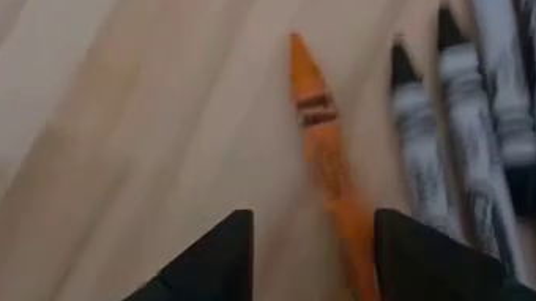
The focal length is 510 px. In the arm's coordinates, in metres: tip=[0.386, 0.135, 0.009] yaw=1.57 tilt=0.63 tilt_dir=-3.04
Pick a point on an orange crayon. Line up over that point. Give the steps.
Orange crayon: at (352, 215)
Going straight down, the gripper lands at: (323, 240)
Gap right in the image ≈ 0.007 m
Gap up in the image ≈ 0.006 m
Image right, in the arm's axes = (cos(yaw), sin(yaw)) = (cos(1.57), sin(1.57)) = (0.001, 1.000)
Image up, in the arm's axes = (-sin(yaw), cos(yaw)) = (-1.000, 0.001)
Move = gap right × image right + gap up × image up = 0.007 × (0.001, 1.000) + 0.006 × (-1.000, 0.001) = (-0.006, 0.007) m
Target = tip + move = (0.386, 0.135) + (-0.006, 0.007) = (0.380, 0.142) m
Distance to move = √((-0.006)² + 0.007²) = 0.009 m
Lined up before the move (within 0.02 m)? 0.009 < 0.02, so yes
